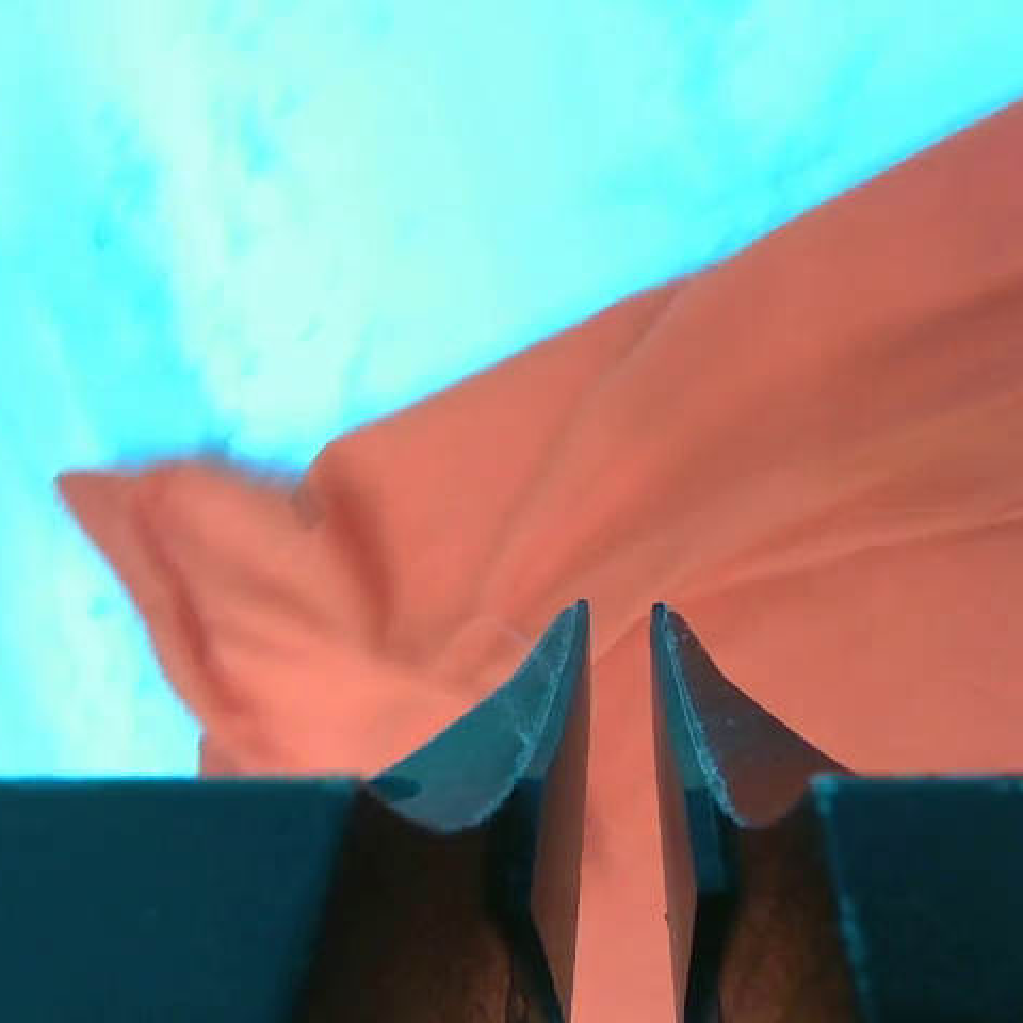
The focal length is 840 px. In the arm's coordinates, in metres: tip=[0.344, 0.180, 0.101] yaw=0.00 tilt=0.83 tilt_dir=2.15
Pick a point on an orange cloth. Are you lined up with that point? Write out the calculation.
Orange cloth: pixel (957, 457)
Spot straight below the gripper: (788, 535)
Gap right in the image: about 0.041 m
Gap up in the image: about 0.023 m
Image right, in the arm's axes = (cos(yaw), sin(yaw)) = (cos(0.00), sin(0.00)) = (1.000, 0.000)
Image up, in the arm's axes = (-sin(yaw), cos(yaw)) = (0.000, 1.000)
Move = gap right * image right + gap up * image up = 0.041 * (1.000, 0.000) + 0.023 * (0.000, 1.000) = (0.041, 0.023) m
New position = tip + move = (0.344, 0.180) + (0.041, 0.023) = (0.385, 0.203) m
Length of the move = sqrt(0.041^2 + 0.023^2) = 0.047 m
Lined up (within 0.02 m)? 0.047 >= 0.02, so no
